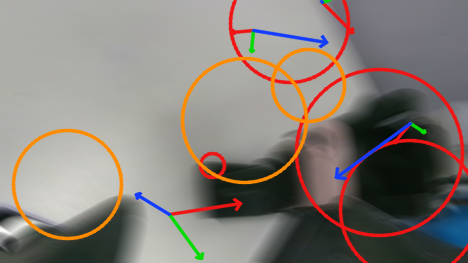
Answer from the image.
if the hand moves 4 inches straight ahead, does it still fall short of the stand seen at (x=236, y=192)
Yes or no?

Yes

